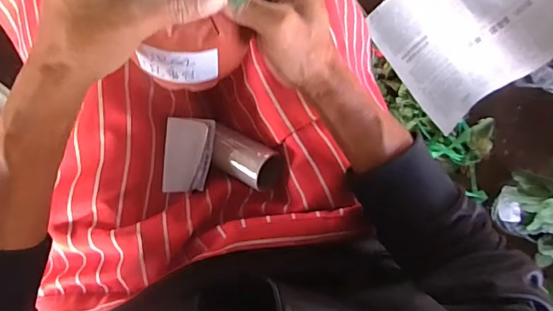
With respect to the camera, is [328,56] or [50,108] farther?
[328,56]

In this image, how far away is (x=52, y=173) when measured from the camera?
1.093 feet

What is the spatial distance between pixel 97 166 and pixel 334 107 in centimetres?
23.9

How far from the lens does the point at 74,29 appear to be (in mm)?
283

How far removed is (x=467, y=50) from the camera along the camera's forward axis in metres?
0.849

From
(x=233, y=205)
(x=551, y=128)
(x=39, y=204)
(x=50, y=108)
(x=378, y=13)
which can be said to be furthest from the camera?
(x=551, y=128)

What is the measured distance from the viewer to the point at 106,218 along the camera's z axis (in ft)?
1.427

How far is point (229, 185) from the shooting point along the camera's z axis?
18.20 inches

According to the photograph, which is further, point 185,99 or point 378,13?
point 378,13

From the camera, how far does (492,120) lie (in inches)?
35.02

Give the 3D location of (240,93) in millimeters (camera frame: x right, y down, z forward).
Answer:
(-38, -65, 471)

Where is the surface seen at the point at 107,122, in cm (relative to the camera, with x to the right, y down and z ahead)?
(-16.3, -3.2, 42.3)

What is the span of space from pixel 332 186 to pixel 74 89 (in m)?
0.248

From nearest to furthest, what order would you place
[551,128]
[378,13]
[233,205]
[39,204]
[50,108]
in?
[50,108], [39,204], [233,205], [378,13], [551,128]

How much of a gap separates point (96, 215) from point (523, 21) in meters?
0.811

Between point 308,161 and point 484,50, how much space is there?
0.582 meters

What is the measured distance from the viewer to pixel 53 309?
0.453 m

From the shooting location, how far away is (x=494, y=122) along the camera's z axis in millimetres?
893

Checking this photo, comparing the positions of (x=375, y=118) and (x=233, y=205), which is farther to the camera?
(x=233, y=205)

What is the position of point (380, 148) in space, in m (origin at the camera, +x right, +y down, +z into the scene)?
(0.087, -0.006, 0.366)

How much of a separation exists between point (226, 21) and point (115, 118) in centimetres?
16.6

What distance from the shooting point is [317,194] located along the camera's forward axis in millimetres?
435

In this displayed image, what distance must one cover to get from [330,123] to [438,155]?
545 mm
